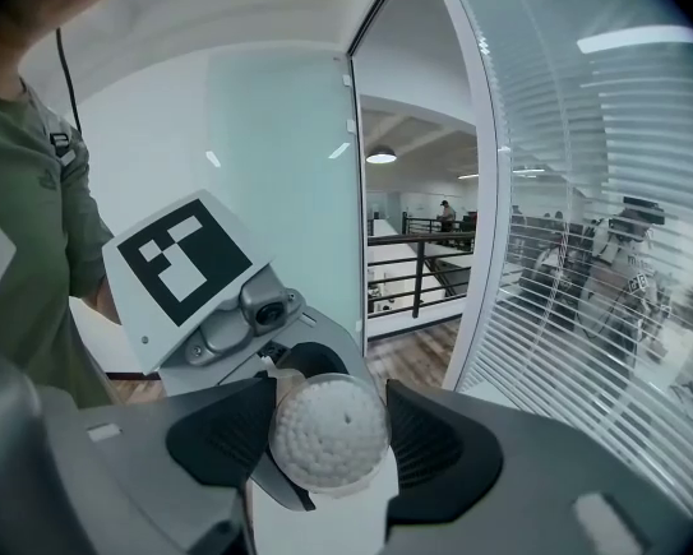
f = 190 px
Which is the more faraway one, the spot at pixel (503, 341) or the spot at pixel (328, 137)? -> the spot at pixel (328, 137)
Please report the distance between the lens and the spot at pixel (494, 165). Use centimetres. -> roughly 35.5 cm
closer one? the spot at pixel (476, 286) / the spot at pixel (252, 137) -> the spot at pixel (476, 286)
